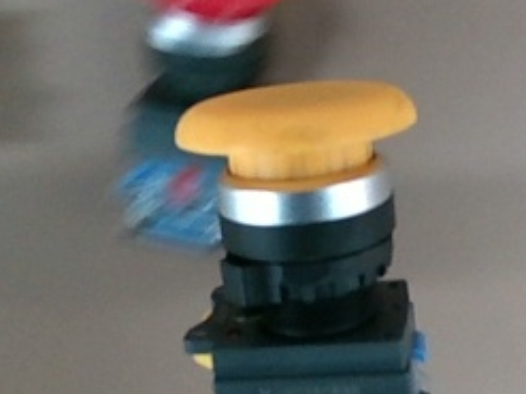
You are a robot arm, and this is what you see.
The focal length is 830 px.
From the lens, the yellow button located at (286,130) is about 132 mm away.
